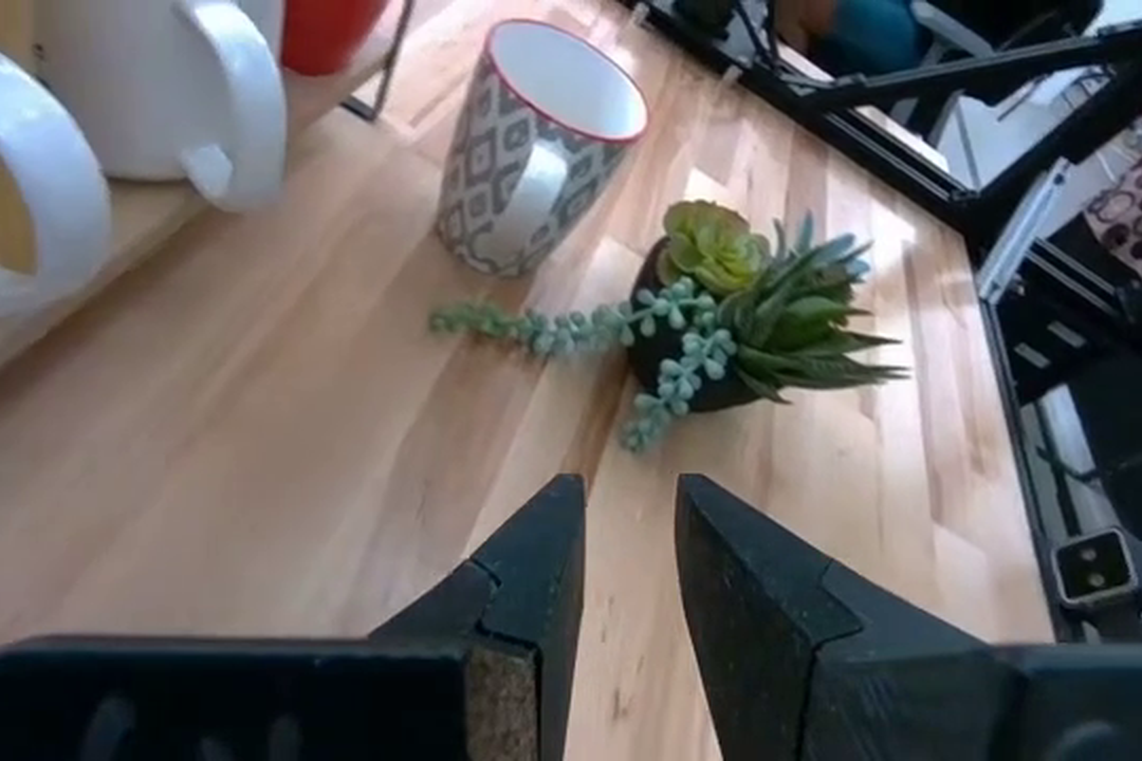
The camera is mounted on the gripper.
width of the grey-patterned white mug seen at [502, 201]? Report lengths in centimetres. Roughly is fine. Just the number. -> 8
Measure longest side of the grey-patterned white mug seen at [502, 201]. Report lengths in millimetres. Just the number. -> 123
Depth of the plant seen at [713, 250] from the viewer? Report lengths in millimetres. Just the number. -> 344
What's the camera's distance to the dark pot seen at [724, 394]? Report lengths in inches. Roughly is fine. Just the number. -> 13
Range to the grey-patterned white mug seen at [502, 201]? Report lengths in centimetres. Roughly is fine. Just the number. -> 32
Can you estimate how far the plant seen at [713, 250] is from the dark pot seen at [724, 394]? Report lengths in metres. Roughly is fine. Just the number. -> 0.07
